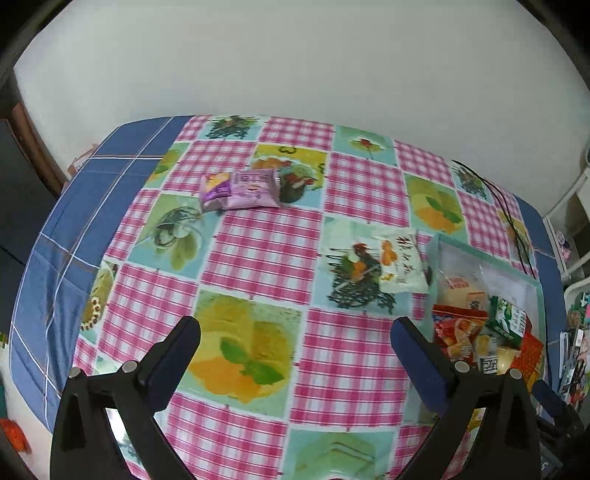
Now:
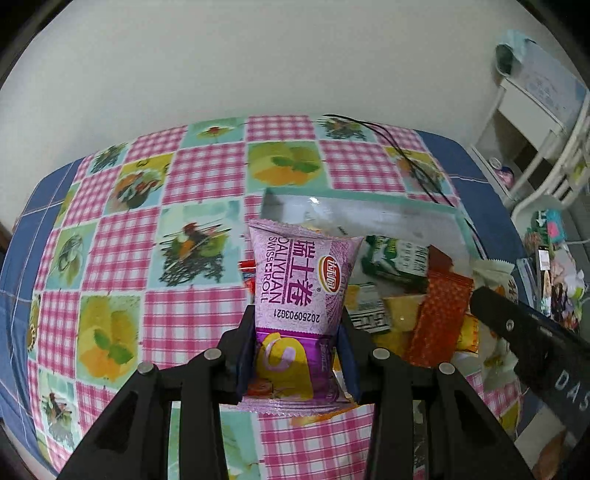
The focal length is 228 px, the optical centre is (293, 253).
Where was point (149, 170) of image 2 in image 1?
[299, 162]
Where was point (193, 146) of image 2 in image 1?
[347, 153]
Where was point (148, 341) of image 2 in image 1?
[308, 363]
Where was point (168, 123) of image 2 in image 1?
[311, 115]
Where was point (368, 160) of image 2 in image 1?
[489, 221]
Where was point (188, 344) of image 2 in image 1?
[356, 371]
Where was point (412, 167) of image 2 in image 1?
[515, 236]
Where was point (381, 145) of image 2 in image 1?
[496, 207]
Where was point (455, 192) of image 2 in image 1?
[536, 265]
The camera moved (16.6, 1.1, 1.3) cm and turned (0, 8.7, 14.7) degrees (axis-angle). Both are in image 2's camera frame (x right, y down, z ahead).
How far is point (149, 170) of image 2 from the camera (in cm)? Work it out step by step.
Match in image 1: (299, 162)
Lens distortion: too large to triangulate
Estimated depth: about 30.4 cm
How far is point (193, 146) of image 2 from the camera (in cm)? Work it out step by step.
Match in image 1: (347, 153)
Lens distortion: too large to triangulate
Estimated depth: about 33.1 cm
